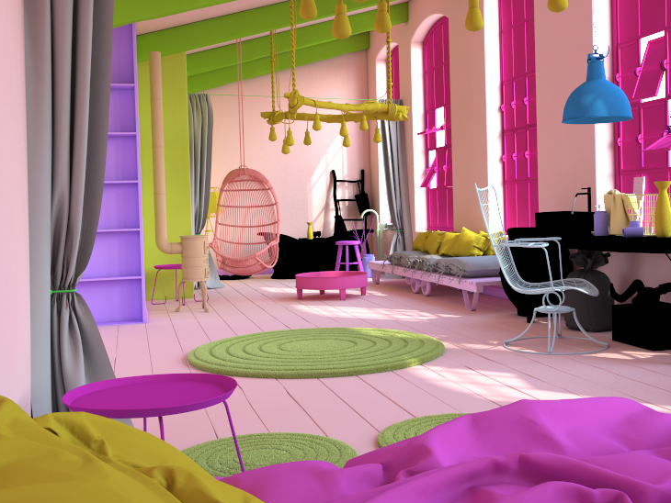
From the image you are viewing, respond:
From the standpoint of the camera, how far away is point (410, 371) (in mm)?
5316

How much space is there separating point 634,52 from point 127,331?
5.19 metres

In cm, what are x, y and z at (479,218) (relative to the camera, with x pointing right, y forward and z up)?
(175, 985, 40)

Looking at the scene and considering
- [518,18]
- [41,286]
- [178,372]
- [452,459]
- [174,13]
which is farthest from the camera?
[518,18]

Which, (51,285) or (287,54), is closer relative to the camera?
(51,285)

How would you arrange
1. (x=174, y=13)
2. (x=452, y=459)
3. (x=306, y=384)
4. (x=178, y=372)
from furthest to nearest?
(x=174, y=13), (x=178, y=372), (x=306, y=384), (x=452, y=459)

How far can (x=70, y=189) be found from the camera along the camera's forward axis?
11.6 ft

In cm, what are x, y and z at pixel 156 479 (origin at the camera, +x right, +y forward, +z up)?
(-27, 126, -35)

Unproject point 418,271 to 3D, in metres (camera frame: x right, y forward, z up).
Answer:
(0.99, 9.62, -0.23)

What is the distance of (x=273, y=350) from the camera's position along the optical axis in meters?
5.98

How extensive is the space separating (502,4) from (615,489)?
332 inches

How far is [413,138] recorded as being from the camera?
39.5 ft

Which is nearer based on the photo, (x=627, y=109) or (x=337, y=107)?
(x=627, y=109)

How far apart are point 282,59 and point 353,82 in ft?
4.34

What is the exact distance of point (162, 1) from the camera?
7219 millimetres

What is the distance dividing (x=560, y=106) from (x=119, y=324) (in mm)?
4796

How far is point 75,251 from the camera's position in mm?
3509

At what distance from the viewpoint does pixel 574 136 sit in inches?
301

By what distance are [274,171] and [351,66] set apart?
2285 millimetres

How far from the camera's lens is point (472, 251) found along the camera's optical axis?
919cm

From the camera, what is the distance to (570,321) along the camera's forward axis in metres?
6.76

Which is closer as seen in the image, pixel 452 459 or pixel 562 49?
pixel 452 459

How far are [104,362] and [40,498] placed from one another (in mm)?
2737
